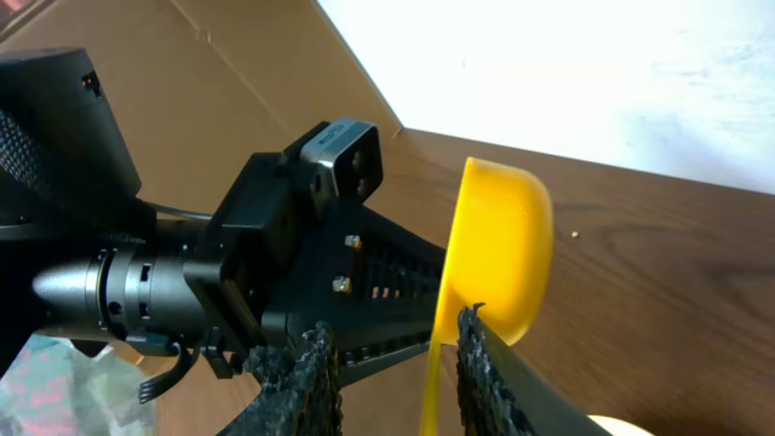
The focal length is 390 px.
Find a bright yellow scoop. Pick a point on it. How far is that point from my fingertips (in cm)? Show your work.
Where the fingertips would meet: at (383, 360), depth: about 9.5 cm
Bright yellow scoop: at (499, 248), depth: about 11.4 cm
Forward = object depth - fingertip depth = 11.4 - 9.5 = 1.9 cm
Right of the fingertips: about 3.4 cm
Down from the fingertips: about -2.5 cm
Total distance = sqrt(forward^2 + right^2 + down^2) = sqrt(1.9^2 + 3.4^2 + (-2.5)^2) = 4.6 cm
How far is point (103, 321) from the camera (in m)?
0.147
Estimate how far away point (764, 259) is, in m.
0.344
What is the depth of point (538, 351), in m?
0.404
